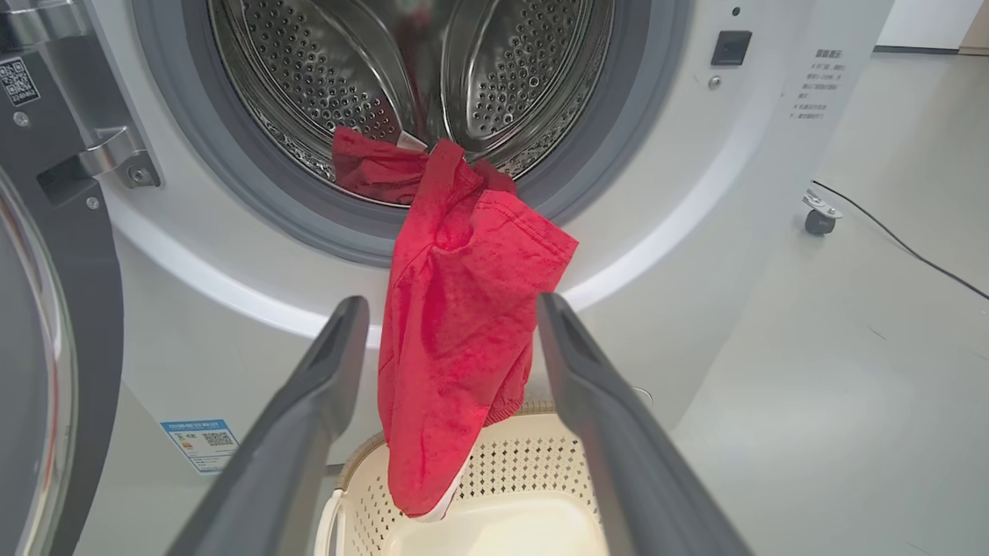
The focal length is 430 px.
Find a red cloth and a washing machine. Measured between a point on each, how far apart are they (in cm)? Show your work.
Red cloth: at (482, 256), depth ≈ 29.3 cm
Washing machine: at (134, 62), depth ≈ 24.1 cm
Offset across the image ≈ 23.5 cm
Depth offset = 29.3 - 24.1 = 5.2 cm
Total distance = sqrt(offset across the image^2 + depth offset^2) = sqrt(23.5^2 + 5.2^2) = 24.1 cm
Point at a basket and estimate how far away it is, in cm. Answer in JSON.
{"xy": [525, 504], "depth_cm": 46.9}
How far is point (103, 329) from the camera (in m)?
0.243
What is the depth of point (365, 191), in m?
0.391
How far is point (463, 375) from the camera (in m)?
0.338
